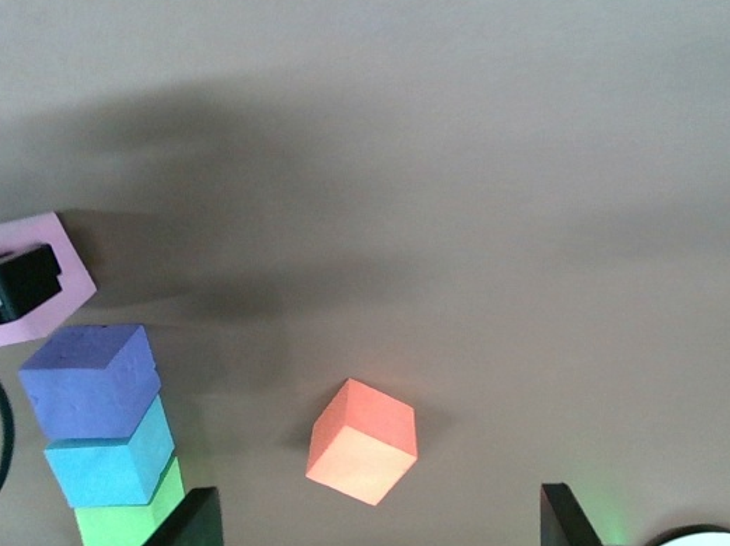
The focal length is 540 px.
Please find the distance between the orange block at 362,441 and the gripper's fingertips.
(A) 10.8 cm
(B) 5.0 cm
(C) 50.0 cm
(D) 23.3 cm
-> (D) 23.3 cm
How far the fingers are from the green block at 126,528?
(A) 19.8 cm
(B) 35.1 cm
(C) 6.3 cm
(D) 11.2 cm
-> (B) 35.1 cm
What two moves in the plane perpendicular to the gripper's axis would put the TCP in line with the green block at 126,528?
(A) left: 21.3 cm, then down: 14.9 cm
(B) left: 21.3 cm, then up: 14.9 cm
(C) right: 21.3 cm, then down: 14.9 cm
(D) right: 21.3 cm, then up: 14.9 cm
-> (A) left: 21.3 cm, then down: 14.9 cm
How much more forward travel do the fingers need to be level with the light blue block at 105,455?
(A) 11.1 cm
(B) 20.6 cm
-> (B) 20.6 cm
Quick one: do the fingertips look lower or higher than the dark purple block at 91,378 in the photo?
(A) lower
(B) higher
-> (A) lower
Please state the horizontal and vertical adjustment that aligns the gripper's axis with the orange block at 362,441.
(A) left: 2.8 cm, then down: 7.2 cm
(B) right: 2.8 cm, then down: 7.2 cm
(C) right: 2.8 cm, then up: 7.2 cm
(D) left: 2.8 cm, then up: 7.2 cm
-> (A) left: 2.8 cm, then down: 7.2 cm
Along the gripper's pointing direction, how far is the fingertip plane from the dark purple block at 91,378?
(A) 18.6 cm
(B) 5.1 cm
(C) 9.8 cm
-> (A) 18.6 cm
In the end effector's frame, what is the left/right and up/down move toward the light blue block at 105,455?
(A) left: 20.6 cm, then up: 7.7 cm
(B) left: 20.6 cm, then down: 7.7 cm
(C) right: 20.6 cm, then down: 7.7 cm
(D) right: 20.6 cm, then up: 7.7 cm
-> (B) left: 20.6 cm, then down: 7.7 cm
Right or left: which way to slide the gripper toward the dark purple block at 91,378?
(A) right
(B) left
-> (B) left
